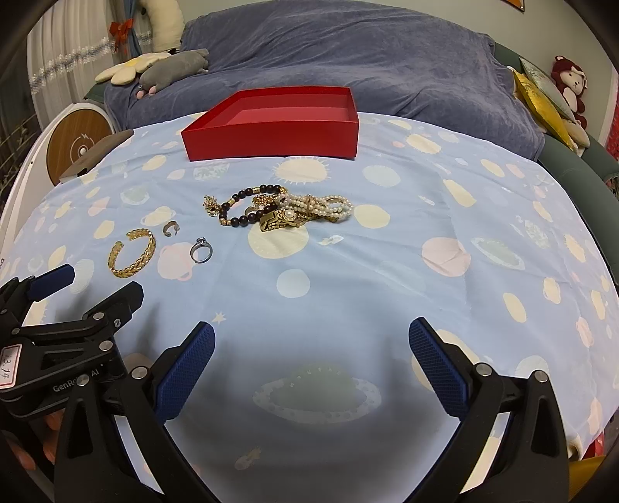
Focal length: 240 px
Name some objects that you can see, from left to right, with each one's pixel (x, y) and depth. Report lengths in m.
- gold bracelet: [129, 271], 0.177 m
- dark beaded bracelet: [252, 218], 0.209 m
- red box: [317, 120], 0.250 m
- pearl bracelet: [333, 207], 0.210 m

